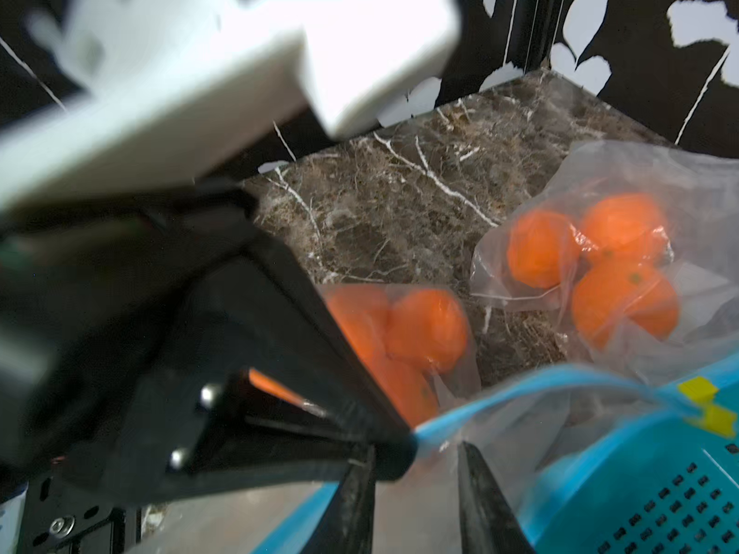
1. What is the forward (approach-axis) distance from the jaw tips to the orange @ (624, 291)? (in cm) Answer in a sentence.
For the fingertips to be even with the orange @ (624, 291), the arm must advance 15.3 cm.
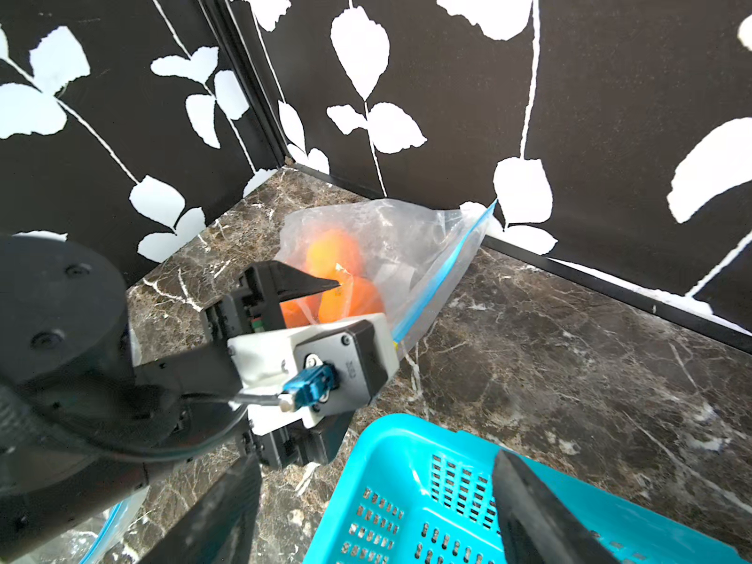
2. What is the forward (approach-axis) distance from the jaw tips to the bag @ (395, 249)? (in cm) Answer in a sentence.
For the fingertips to be even with the bag @ (395, 249), the arm must advance 38.3 cm.
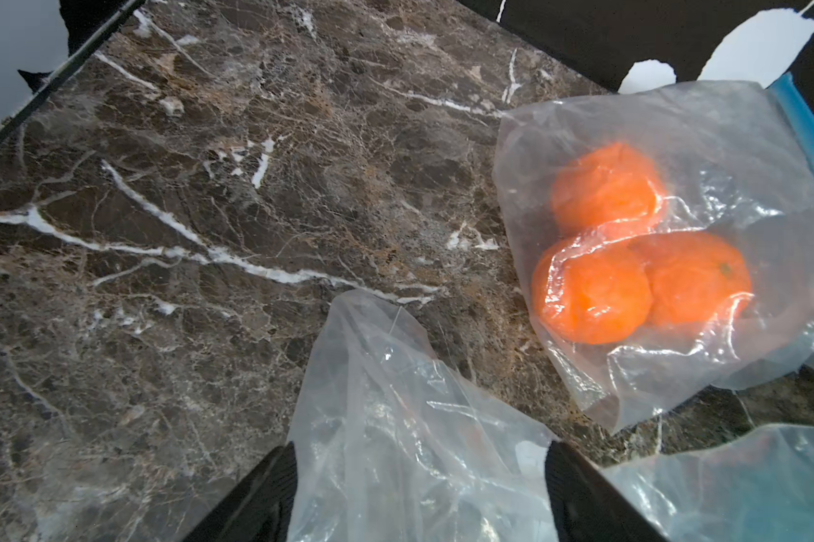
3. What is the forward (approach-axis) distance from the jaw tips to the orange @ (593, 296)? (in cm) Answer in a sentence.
For the fingertips to be even with the orange @ (593, 296), the arm must advance 11.1 cm.
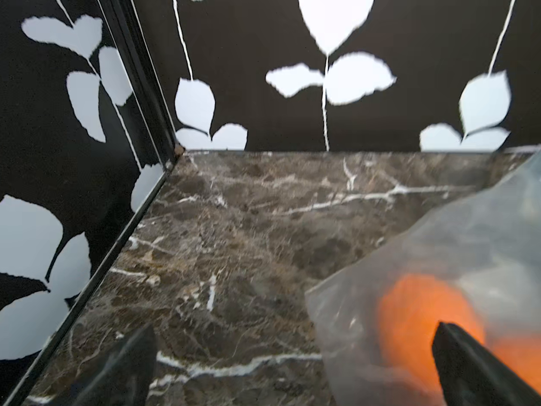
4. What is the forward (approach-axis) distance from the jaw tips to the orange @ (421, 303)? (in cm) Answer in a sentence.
For the fingertips to be even with the orange @ (421, 303), the arm must advance 9.3 cm.
